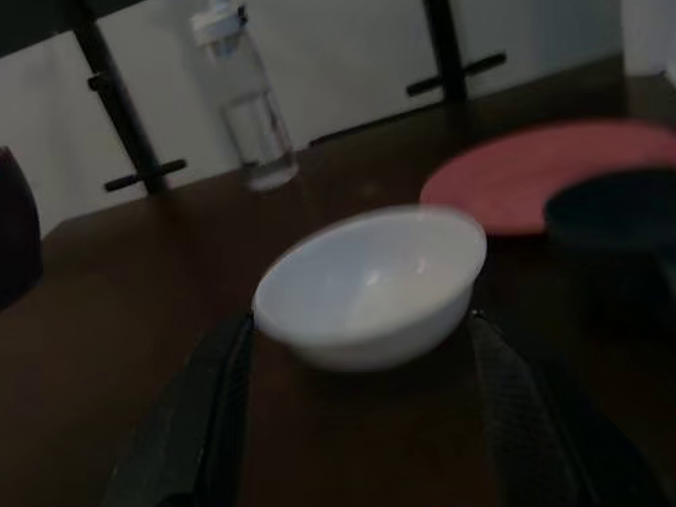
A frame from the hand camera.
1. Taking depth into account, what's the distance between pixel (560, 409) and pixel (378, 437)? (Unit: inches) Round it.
Roughly 8 inches
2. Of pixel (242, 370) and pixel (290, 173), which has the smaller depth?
Pixel (242, 370)
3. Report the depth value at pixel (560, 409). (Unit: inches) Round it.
Roughly 3 inches
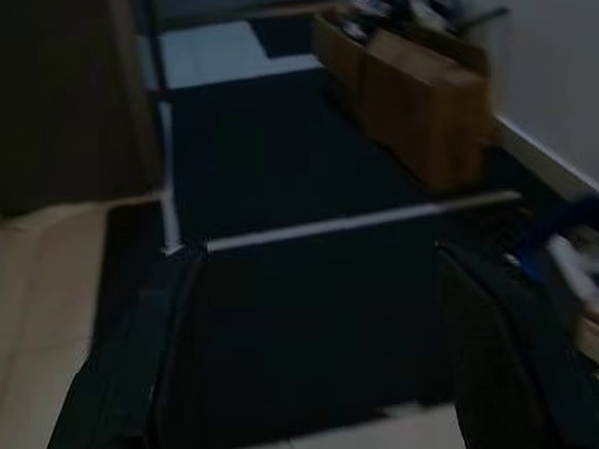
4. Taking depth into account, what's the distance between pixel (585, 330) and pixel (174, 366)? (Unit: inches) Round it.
Roughly 45 inches
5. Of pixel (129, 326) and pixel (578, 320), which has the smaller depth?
Pixel (129, 326)
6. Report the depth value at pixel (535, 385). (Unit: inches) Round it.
Roughly 3 inches
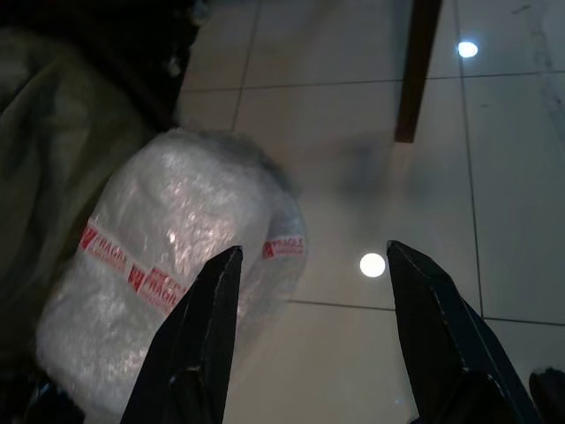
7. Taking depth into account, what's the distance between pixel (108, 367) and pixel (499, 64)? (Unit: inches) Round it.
Roughly 38 inches
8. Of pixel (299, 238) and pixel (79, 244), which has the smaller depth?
Pixel (79, 244)
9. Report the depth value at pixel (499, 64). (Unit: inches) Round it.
Roughly 32 inches
